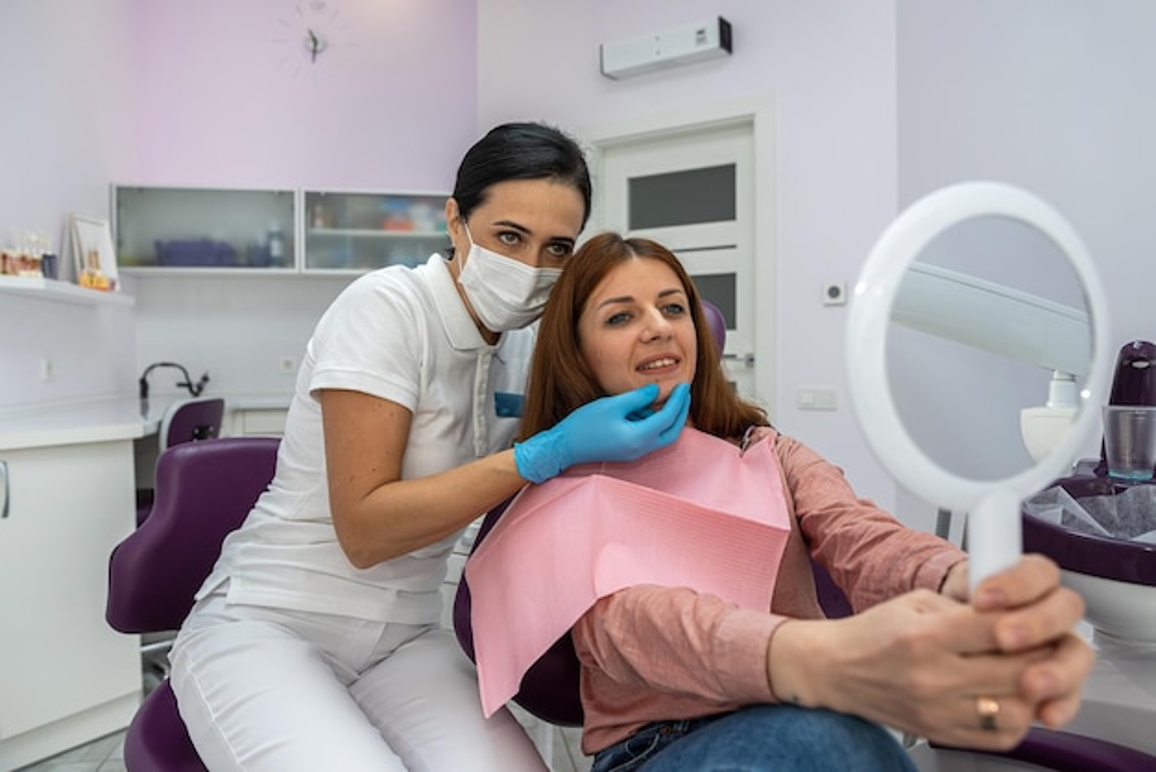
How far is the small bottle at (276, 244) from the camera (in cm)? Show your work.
Opposite edges: (275, 221), (275, 267)
Real size ≈ 23.5 cm
Apparent size = 267 - 221 = 46 px
Focal length ≈ 850 px
Distance = focal length · real size / apparent size = 850 · 23.5 / 46 = 434.2 cm
